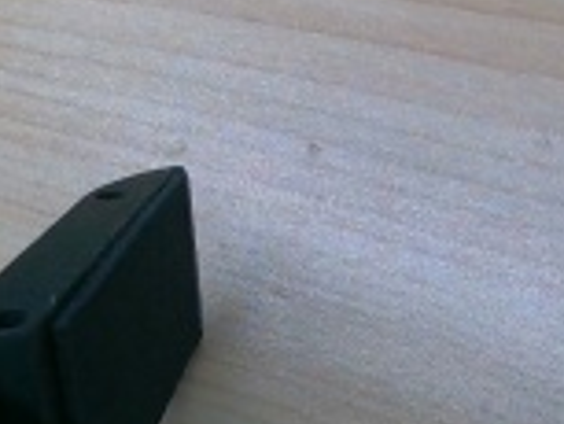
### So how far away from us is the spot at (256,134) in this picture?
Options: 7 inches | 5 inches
5 inches

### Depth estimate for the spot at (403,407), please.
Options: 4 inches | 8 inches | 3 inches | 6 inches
4 inches

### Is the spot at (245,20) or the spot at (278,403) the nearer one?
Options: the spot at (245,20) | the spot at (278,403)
the spot at (278,403)

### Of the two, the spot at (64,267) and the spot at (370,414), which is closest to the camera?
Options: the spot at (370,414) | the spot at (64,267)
the spot at (64,267)

